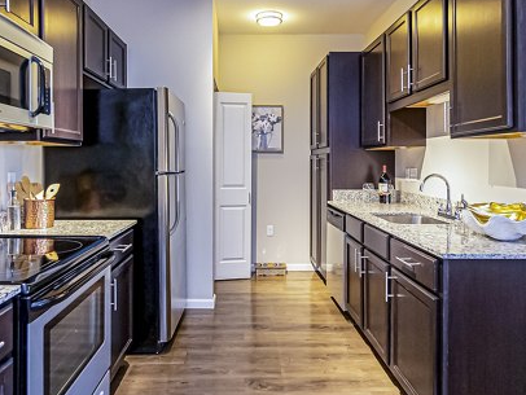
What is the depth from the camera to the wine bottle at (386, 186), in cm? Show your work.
Edges: (384, 164), (385, 203)
Physical span across the view: about 34.3 cm
Apparent span = sqrt((385 - 384)^2 + (203 - 164)^2) = 39 px
Focal length: about 460 px
Depth = focal length * physical span / apparent span = 460 * 34.3 / 39 = 404.6 cm
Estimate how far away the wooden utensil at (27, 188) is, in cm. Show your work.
Edges: (24, 174), (24, 199)
Physical span across the view: about 14.0 cm
Apparent span = 199 - 174 = 25 px
Depth = focal length * physical span / apparent span = 460 * 14.0 / 25 = 257.6 cm
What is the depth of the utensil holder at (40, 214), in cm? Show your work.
Edges: (23, 214), (55, 214)
Physical span across the view: about 17.6 cm
Apparent span = 55 - 23 = 32 px
Depth = focal length * physical span / apparent span = 460 * 17.6 / 32 = 253.0 cm
